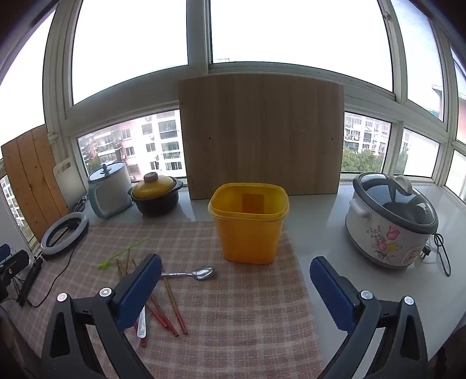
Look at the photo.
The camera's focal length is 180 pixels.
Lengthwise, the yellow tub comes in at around 6.7 inches.
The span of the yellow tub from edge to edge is 4.8 inches.
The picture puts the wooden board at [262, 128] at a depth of 20.3 inches.
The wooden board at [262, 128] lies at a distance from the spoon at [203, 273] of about 17.2 inches.
